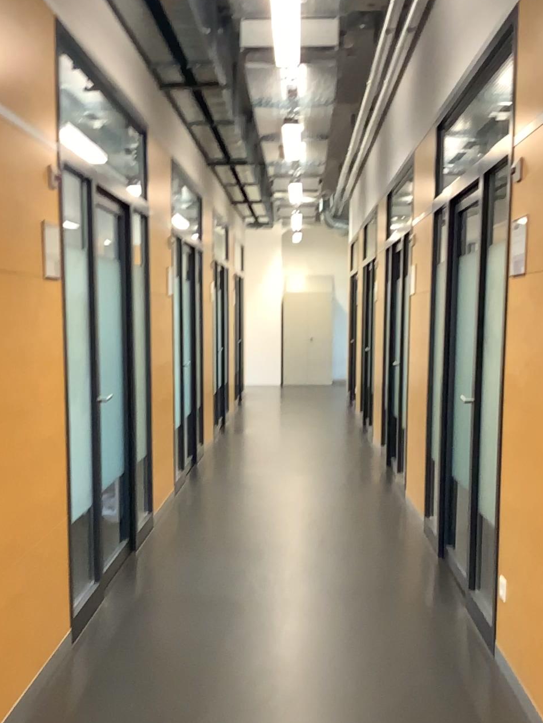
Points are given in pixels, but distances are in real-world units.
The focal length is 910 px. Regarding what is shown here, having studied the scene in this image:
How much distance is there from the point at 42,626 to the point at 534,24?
2.87m

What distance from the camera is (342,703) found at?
330 centimetres

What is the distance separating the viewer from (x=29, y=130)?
340 centimetres

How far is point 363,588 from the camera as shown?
4.73 meters

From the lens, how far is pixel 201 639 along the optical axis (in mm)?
3968

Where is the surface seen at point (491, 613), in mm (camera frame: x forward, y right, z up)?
(3820, 928, -1062)

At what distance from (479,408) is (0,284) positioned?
2.17m

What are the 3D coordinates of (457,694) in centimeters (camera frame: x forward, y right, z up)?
(339, 70, -126)

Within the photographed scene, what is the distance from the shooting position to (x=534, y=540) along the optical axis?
10.2ft

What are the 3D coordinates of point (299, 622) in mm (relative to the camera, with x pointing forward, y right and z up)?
(4190, 131, -1214)

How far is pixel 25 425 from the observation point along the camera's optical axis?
333 cm

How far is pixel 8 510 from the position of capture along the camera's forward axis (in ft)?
10.2

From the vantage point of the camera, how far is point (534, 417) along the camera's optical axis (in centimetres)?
314

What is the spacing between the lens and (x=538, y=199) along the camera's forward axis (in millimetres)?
3131
